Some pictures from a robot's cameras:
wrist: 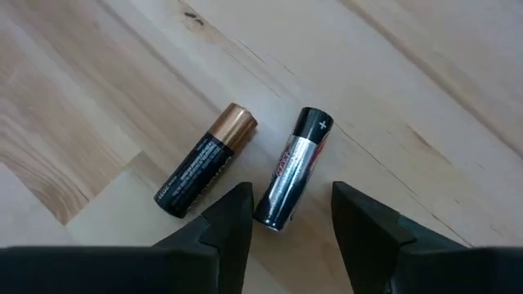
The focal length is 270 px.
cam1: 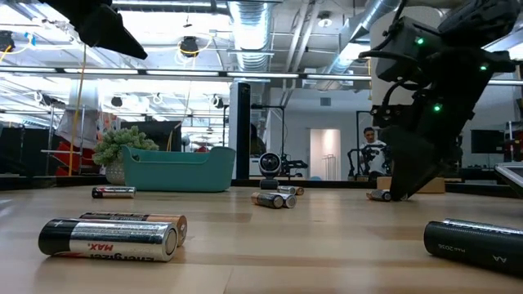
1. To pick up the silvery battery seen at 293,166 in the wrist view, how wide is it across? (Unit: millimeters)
14 mm
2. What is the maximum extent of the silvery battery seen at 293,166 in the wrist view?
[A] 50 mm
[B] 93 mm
[A]
